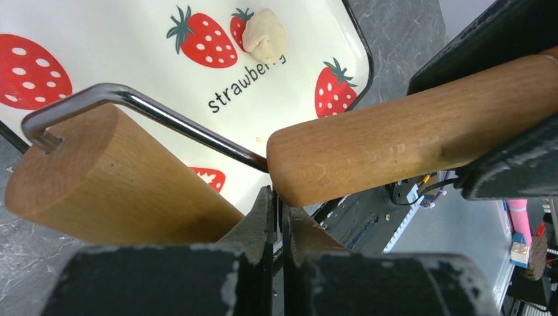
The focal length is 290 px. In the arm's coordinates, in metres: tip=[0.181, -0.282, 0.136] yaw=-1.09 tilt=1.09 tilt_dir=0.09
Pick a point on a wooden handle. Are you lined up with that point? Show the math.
Wooden handle: pixel (337, 155)
Spot straight below the gripper: (279, 194)
Gap right in the picture ≈ -0.021 m (measured parallel to the ground, though from here the point appears right of the landing spot)
Gap up in the picture ≈ 0.016 m
Picture right, in the arm's axes = (cos(yaw), sin(yaw)) = (cos(-1.09), sin(-1.09)) = (0.462, -0.887)
Picture up, in the arm's axes = (-sin(yaw), cos(yaw)) = (0.887, 0.462)
Move = gap right × picture right + gap up × picture up = -0.021 × (0.462, -0.887) + 0.016 × (0.887, 0.462) = (0.004, 0.026) m
Goal = tip + move = (0.181, -0.282) + (0.004, 0.026) = (0.185, -0.256) m
Length of the move = √(0.004² + 0.026²) = 0.026 m
Lined up (within 0.02 m)? 0.026 ≥ 0.02, so no
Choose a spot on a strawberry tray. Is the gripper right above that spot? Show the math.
Strawberry tray: pixel (157, 46)
Spot straight below the gripper: (279, 194)
Gap right in the picture ≈ -0.038 m
Gap up in the picture ≈ 0.117 m
Picture right, in the arm's axes = (cos(yaw), sin(yaw)) = (cos(-1.09), sin(-1.09)) = (0.462, -0.887)
Picture up, in the arm's axes = (-sin(yaw), cos(yaw)) = (0.887, 0.462)
Move = gap right × picture right + gap up × picture up = -0.038 × (0.462, -0.887) + 0.117 × (0.887, 0.462) = (0.086, 0.088) m
Goal = tip + move = (0.181, -0.282) + (0.086, 0.088) = (0.267, -0.194) m
Length of the move = √(0.086² + 0.088²) = 0.123 m
Lined up (within 0.02 m)? 0.123 ≥ 0.02, so no
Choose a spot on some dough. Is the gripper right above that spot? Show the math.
Dough: pixel (264, 35)
Spot straight below the gripper: (279, 194)
Gap right in the picture ≈ 0.046 m (measured parallel to the ground, though from here the point appears left of the landing spot)
Gap up in the picture ≈ 0.141 m
Picture right, in the arm's axes = (cos(yaw), sin(yaw)) = (cos(-1.09), sin(-1.09)) = (0.462, -0.887)
Picture up, in the arm's axes = (-sin(yaw), cos(yaw)) = (0.887, 0.462)
Move = gap right × picture right + gap up × picture up = 0.046 × (0.462, -0.887) + 0.141 × (0.887, 0.462) = (0.146, 0.024) m
Goal = tip + move = (0.181, -0.282) + (0.146, 0.024) = (0.327, -0.258) m
Length of the move = √(0.146² + 0.024²) = 0.148 m
Lined up (within 0.02 m)? 0.148 ≥ 0.02, so no
